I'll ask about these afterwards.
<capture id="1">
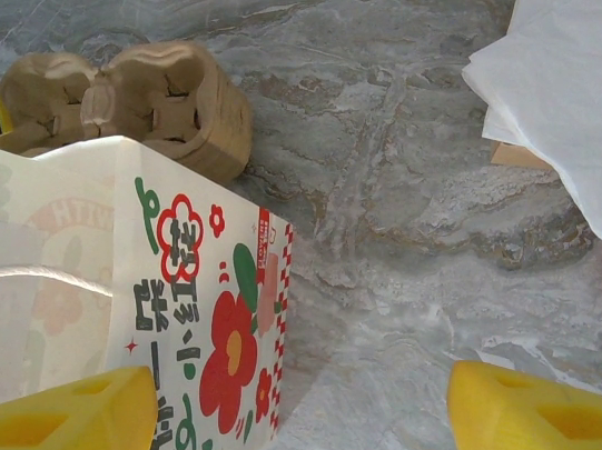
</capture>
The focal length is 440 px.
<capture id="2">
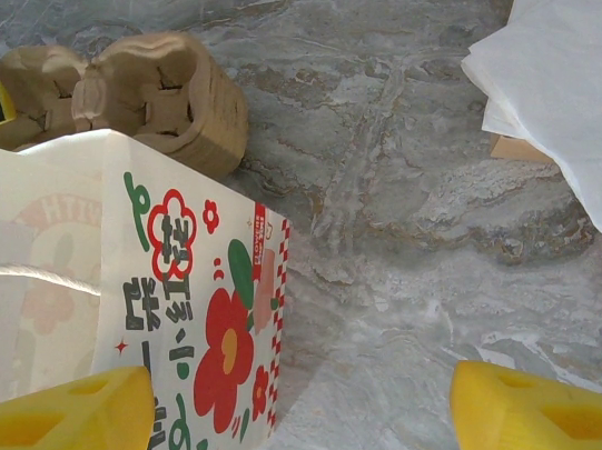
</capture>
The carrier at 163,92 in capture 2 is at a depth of 15.5 inches.
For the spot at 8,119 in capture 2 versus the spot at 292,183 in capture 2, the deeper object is the spot at 292,183 in capture 2.
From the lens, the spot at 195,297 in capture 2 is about 10.1 inches away.
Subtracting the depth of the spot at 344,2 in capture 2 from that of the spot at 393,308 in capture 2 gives -2.4 inches.
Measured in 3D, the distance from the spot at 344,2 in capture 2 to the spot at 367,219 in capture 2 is 9.5 inches.
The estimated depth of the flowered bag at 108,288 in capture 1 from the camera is 7.4 inches.
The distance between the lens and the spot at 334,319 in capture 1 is 16.8 inches.
